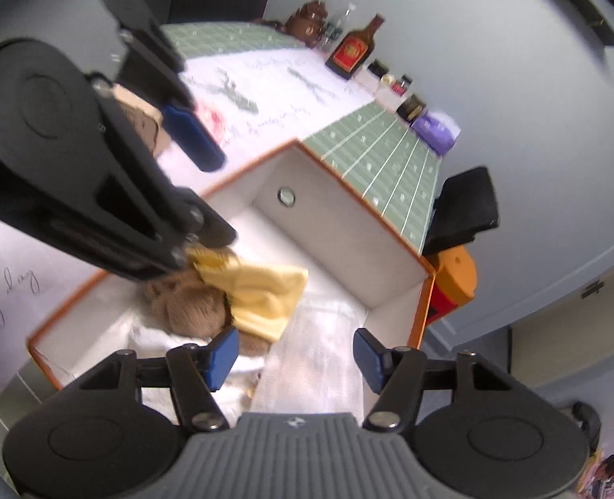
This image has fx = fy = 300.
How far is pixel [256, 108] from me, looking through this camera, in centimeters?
Close to 49.7 cm.

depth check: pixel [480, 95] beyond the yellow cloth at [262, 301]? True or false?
True

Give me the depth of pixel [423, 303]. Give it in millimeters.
I'd estimate 283 mm.

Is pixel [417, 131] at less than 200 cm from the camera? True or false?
True

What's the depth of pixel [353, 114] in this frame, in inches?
Depth: 28.1 in.

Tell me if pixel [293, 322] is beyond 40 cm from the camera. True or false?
False

